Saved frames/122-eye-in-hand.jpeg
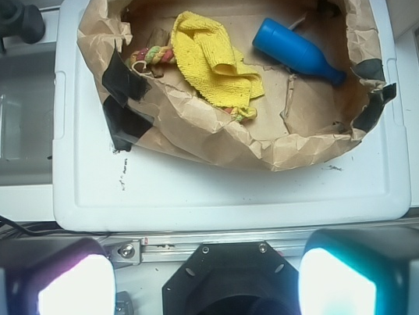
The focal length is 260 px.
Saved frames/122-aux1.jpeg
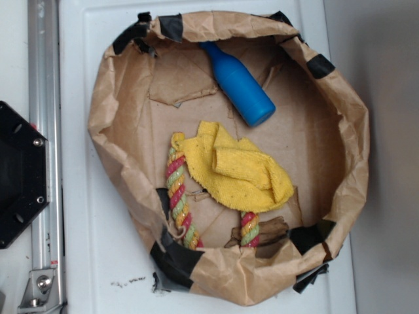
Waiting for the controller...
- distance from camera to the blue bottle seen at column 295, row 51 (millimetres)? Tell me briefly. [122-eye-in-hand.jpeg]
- About 269 millimetres.
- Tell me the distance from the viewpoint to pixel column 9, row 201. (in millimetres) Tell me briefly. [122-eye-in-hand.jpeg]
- Depth: 302 millimetres.
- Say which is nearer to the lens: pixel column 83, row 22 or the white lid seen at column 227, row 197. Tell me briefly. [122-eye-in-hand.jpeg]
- Pixel column 83, row 22 is closest.
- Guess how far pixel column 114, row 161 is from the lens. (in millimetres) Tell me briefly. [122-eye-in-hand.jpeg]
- Around 289 millimetres.
